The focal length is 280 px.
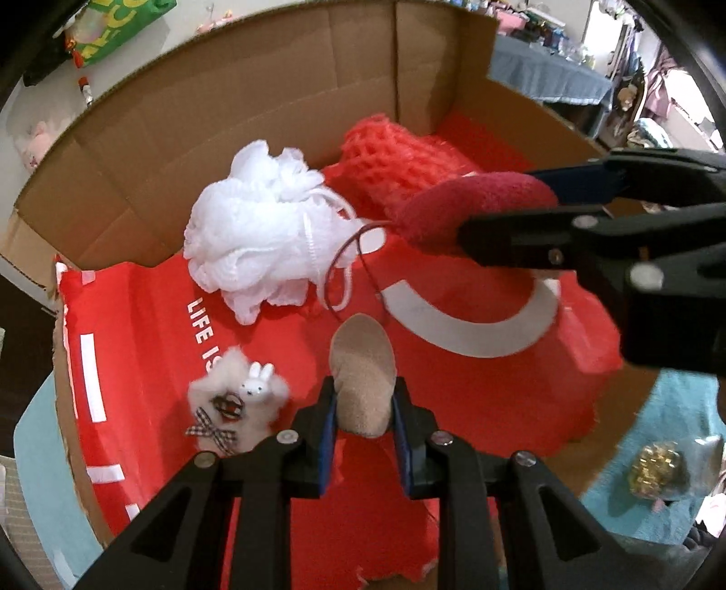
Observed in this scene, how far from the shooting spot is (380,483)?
0.118 metres

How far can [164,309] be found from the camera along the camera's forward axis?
0.160 metres

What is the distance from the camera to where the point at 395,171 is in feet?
0.463

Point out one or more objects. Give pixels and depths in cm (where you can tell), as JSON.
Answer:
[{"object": "bagged gold trinket", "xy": [658, 467]}, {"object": "red-lined cardboard box", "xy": [254, 113], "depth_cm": 13.0}, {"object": "fluffy white bunny clip", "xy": [236, 404], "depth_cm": 12.3}, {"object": "red plush", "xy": [472, 199], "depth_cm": 8.5}]

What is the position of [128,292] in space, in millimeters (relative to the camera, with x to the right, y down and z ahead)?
(-164, -15, 143)

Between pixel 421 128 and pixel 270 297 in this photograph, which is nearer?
pixel 270 297

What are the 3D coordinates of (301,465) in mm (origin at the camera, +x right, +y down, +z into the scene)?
(-18, 44, 71)

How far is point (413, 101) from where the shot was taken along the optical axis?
0.176 metres

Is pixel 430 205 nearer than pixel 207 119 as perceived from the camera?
Yes

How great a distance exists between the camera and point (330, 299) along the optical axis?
155 mm

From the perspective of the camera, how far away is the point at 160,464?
0.344 feet

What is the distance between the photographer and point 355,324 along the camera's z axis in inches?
4.84

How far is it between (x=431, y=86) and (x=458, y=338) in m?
0.203

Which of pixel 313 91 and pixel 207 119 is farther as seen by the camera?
pixel 313 91

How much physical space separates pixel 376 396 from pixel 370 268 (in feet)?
0.282

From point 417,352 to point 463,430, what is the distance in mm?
48

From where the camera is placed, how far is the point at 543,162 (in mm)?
159

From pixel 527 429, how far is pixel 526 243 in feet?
0.359
